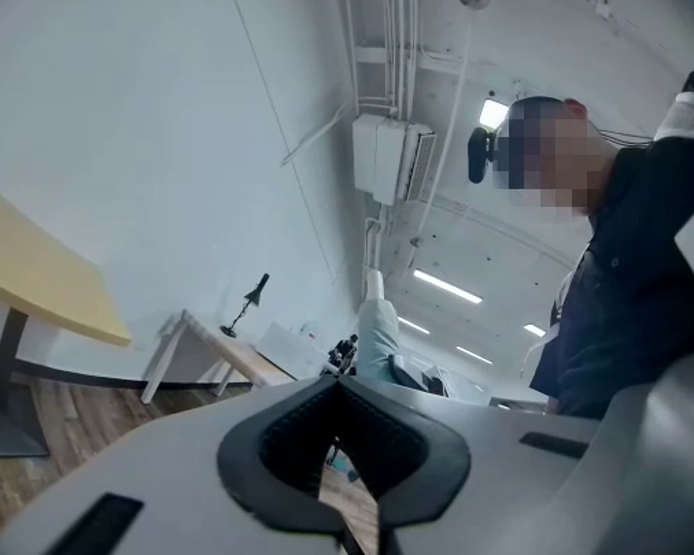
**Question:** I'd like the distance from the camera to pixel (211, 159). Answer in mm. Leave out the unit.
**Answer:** 971

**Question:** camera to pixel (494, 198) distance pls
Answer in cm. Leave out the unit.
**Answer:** 220.0

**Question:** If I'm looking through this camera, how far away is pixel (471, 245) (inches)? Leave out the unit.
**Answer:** 130.4

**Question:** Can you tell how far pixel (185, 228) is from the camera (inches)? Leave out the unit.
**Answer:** 40.1

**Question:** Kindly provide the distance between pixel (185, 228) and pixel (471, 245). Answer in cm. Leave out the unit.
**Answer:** 387.1

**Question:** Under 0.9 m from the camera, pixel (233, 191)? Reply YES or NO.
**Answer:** NO

